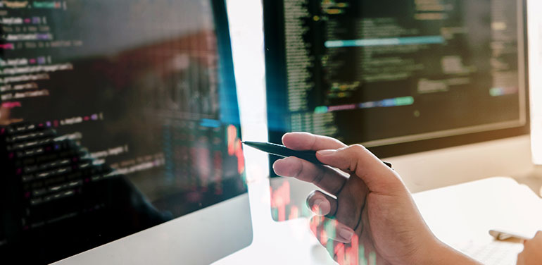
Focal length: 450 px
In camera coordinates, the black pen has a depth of 0.412 meters.
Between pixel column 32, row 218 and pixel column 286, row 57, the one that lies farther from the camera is pixel column 286, row 57.
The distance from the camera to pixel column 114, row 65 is 0.343 meters.
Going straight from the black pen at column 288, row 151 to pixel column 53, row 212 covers 0.197 meters.
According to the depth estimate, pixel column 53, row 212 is 0.315 meters from the camera.
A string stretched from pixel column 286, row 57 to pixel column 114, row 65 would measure 0.232 meters.
